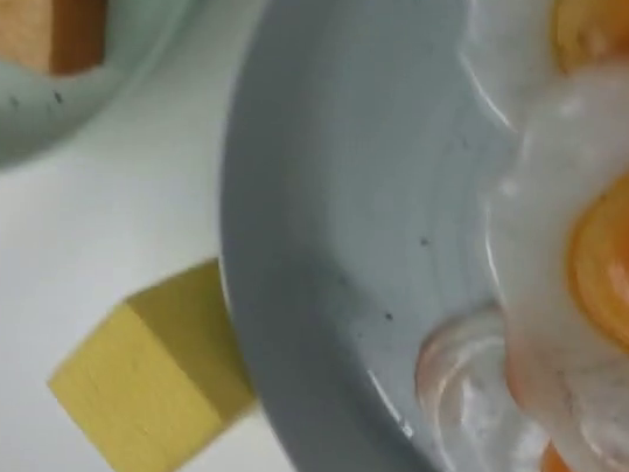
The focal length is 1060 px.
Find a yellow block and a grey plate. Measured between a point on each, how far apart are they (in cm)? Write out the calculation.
Yellow block: at (148, 384), depth ≈ 22.9 cm
Grey plate: at (367, 151), depth ≈ 22.6 cm
Gap across the image ≈ 6.9 cm
Depth gap = 22.9 - 22.6 = 0.3 cm
Distance = sqrt(gap across the image^2 + depth gap^2) = sqrt(6.9^2 + 0.3^2) = 6.9 cm
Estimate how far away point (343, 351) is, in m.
0.242
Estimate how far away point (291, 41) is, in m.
0.217
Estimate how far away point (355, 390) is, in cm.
24.2
